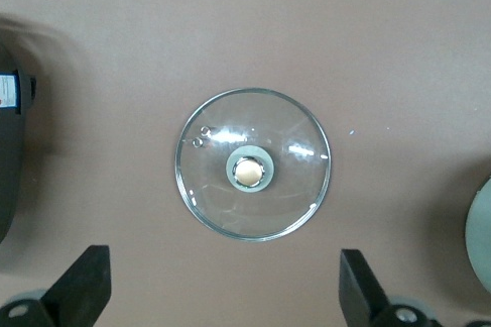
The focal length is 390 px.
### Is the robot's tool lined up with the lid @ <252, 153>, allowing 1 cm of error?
No.

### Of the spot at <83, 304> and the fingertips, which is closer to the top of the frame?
The fingertips.

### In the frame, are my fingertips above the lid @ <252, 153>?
No.

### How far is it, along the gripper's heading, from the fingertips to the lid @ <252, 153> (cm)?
41.0 cm.

